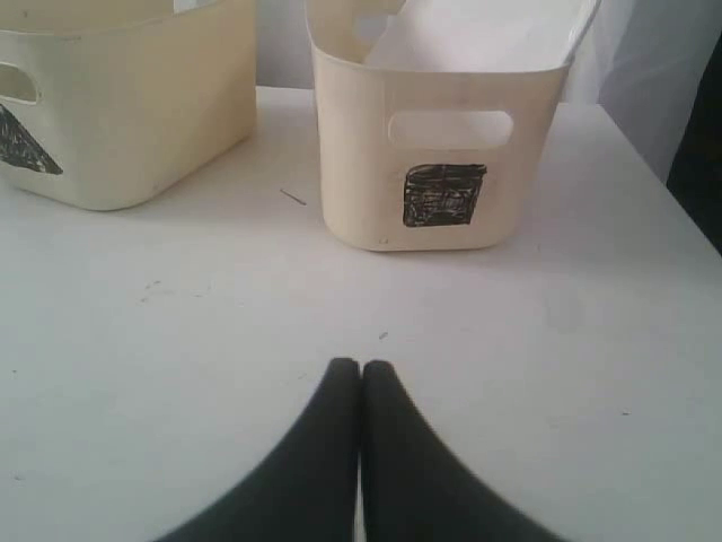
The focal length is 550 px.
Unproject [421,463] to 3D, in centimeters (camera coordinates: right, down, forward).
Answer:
(0.9, 3.0, 7.7)

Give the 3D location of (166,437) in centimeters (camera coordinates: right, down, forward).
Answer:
(-10.5, 10.3, 30.6)

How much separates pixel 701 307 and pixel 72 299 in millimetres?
450

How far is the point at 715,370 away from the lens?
13.90 inches

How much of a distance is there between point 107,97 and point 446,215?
26.5 cm

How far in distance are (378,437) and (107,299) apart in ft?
1.198

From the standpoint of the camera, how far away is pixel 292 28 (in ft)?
2.453

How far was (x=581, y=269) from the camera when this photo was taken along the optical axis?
440 mm

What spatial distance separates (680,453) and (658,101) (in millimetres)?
616

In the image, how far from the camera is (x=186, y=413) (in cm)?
31.9

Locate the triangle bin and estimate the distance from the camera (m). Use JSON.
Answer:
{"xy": [124, 102], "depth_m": 0.427}

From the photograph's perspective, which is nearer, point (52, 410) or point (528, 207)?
point (52, 410)

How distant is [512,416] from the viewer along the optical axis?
319 millimetres

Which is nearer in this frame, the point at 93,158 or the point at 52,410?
the point at 52,410

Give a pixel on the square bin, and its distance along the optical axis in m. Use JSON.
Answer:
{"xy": [440, 158], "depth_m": 0.375}

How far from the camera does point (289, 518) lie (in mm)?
62

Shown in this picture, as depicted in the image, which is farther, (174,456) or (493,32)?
(493,32)

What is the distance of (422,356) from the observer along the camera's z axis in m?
0.356

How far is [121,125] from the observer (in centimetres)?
43.7
